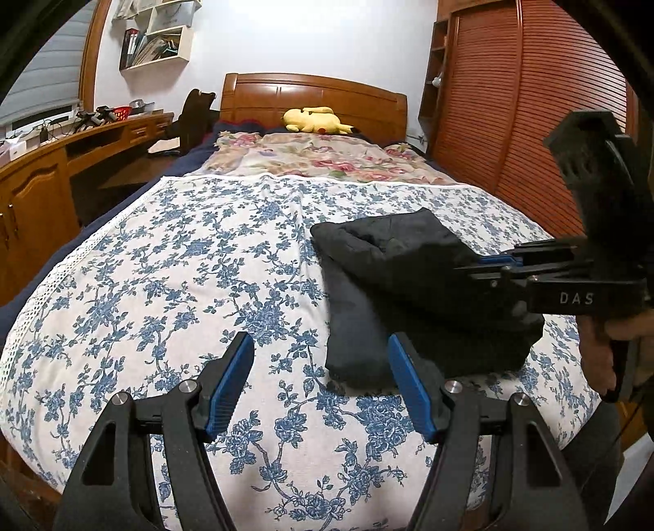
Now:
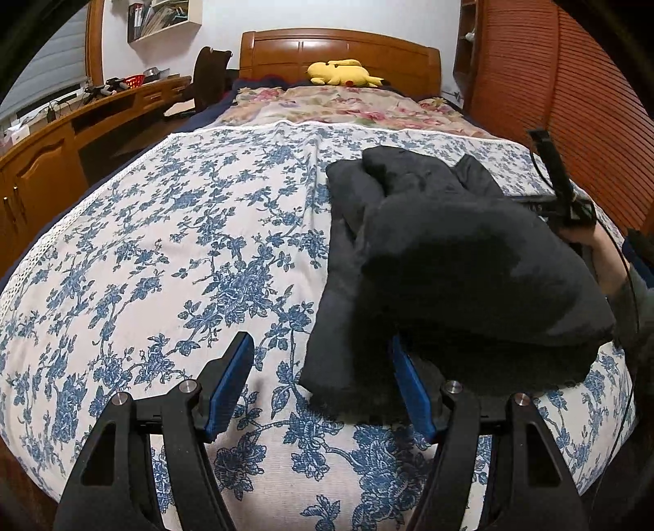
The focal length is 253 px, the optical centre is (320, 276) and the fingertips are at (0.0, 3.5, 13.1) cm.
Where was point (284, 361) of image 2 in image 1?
[307, 364]
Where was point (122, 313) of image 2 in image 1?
[170, 339]
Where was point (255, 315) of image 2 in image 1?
[278, 338]
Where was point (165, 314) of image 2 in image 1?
[209, 339]
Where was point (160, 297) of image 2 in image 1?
[200, 327]
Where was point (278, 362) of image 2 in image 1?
[303, 365]
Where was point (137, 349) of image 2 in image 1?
[192, 364]
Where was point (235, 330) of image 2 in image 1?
[266, 348]
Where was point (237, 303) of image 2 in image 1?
[264, 331]
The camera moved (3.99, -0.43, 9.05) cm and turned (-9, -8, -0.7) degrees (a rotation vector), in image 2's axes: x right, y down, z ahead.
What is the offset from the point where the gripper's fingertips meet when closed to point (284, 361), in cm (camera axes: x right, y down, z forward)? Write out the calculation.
Same point in image 1: (307, 364)
Lens distortion: small
With the camera's turn undone = (307, 364) rotated by (9, 8, 0.7) degrees = (341, 322)
Shift in x = 341 - 284 = 57 px
Pixels from centre = 341 - 320 = 21 px
Depth = (focal length * move right - pixels from centre * move ahead) / shift = (253 * 3.99 - 21 * 9.05) / 57 = (1009.47 - 190.05) / 57 = 819.42 / 57 = 14.4 cm
Right of the camera ≈ -2.1 cm
Down from the camera ≈ 5.1 cm
From the fingertips = (right, down, depth) - fingertips = (-2.1, 5.1, 14.4) - (0.0, 3.5, 13.1) = (-2.1, 1.6, 1.3) cm
Between the fingers? no
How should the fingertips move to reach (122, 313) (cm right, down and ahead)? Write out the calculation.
Same point in image 1: (170, 339)
Lens distortion: too large to triangulate
Depth by eye ≈ 16.2 cm
Right of the camera ≈ -16.5 cm
Down from the camera ≈ 3.1 cm
From the fingertips = (right, down, depth) - fingertips = (-16.5, 3.1, 16.2) - (0.0, 3.5, 13.1) = (-16.5, -0.4, 3.1) cm
Between the fingers? no
